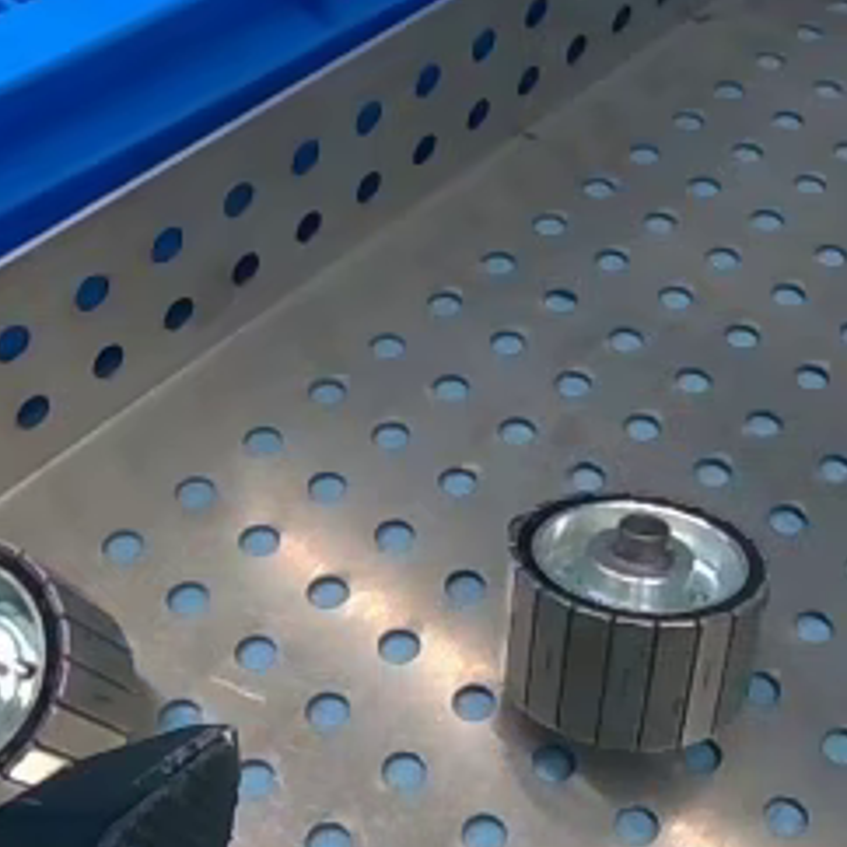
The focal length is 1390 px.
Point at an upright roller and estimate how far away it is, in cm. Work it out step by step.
Location: (631, 617)
Edges: (621, 754), (644, 499)
Span in the image = sqrt((644 - 621)^2 + (754 - 499)^2) = 256 px
Real span: about 3.8 cm
Distance from the camera = focal length * real span / span in the image = 1390 * 3.8 / 256 = 20.6 cm
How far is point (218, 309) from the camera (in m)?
0.249
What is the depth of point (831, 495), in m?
0.249
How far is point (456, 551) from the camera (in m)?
0.233
